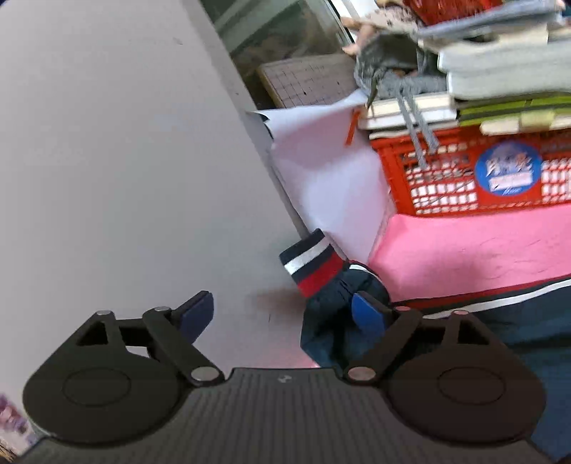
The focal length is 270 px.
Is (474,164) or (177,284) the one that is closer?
(177,284)

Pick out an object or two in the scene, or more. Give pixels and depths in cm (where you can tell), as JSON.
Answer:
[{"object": "white sheet", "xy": [328, 171], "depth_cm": 27.2}, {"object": "pink cloth", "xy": [464, 250], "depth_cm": 25.5}, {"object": "red basket", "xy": [464, 178], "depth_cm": 29.5}, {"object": "navy jacket", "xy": [518, 314]}, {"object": "grey wall", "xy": [125, 143], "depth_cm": 13.4}]

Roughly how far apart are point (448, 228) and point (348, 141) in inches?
6.76

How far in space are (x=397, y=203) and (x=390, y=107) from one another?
144mm

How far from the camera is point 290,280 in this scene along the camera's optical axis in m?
0.222

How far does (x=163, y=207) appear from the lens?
151 millimetres

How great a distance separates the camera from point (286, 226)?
0.222m

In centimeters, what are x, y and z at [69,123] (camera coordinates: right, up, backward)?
(-12.6, 6.3, -10.8)

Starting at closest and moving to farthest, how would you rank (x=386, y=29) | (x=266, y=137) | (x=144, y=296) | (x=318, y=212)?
1. (x=144, y=296)
2. (x=266, y=137)
3. (x=318, y=212)
4. (x=386, y=29)

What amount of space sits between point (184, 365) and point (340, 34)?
0.534 m

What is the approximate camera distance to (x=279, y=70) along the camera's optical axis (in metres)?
0.265

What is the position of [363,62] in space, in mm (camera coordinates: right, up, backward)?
(121, 264, -343)

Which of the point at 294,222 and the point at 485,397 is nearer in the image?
the point at 485,397

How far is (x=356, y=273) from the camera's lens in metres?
0.210

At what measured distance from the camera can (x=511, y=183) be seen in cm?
24.9

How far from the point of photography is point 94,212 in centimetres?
12.1

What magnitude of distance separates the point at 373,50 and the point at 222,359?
440 mm

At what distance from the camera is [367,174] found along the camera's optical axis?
329 millimetres
